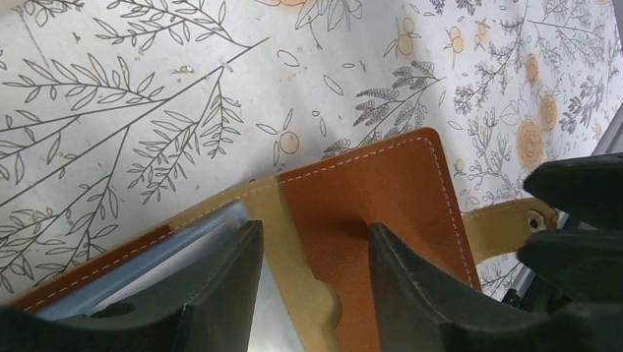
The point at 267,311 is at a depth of 6.3 inches.
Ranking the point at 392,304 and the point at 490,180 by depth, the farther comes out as the point at 490,180.
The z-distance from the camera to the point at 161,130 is 5.4 inches.
